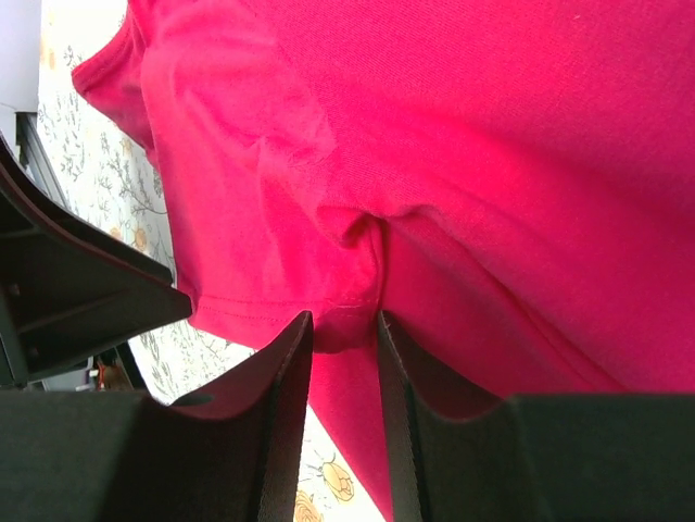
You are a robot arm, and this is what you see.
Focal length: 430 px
To line the gripper up with the pink fabric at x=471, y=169, it needs to move 3 centimeters to the right.
In this image, the depth of the pink fabric is roughly 11 centimeters.
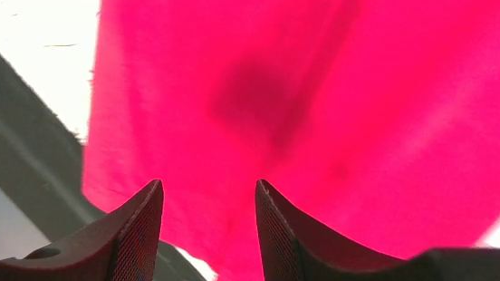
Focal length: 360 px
To line the gripper up with the pink fabric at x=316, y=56, it needs to move 5 centimeters to the right.
In this image, the depth of the pink fabric is roughly 15 centimeters.
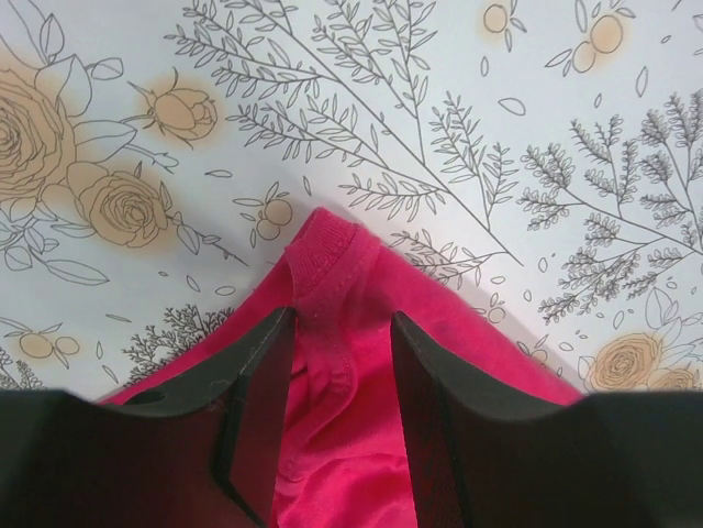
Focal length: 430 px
In this image, the depth of the fabric at x=343, y=470 is roughly 19 centimeters.
